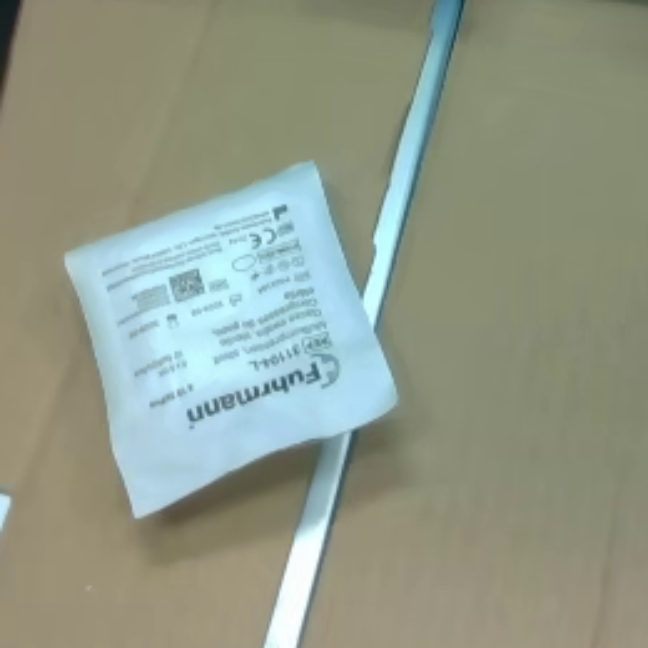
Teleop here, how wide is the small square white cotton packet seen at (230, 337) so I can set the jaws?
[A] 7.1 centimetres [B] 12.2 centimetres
[A]

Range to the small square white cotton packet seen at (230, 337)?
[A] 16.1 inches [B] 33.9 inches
[A]

